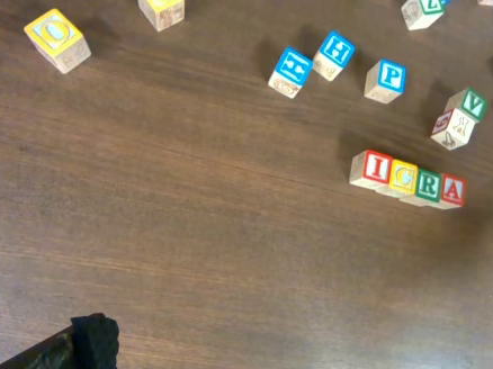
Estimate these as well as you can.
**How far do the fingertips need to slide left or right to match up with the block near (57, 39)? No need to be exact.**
19 centimetres to the left

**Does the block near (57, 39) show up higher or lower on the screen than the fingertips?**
higher

